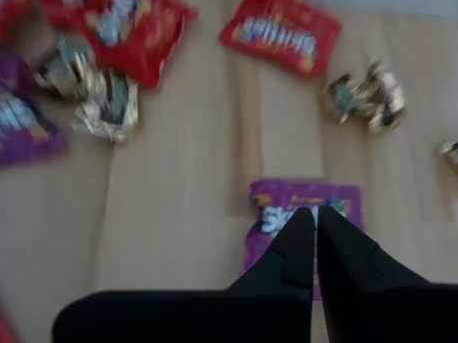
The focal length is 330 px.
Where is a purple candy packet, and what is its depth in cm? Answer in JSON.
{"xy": [3, 133], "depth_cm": 17.8}
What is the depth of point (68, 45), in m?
0.20
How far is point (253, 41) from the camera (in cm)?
24.2
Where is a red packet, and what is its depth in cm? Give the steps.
Location: (279, 28)
Endpoints: (236, 11), (332, 47)
Size in the image = sqrt((332 - 236)**2 + (47 - 11)**2) = 103 px
Physical size ~ 8.0 cm
Distance from the camera = focal length * physical size / size in the image = 330 * 8.0 / 103 = 25.6 cm
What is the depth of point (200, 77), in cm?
22.9
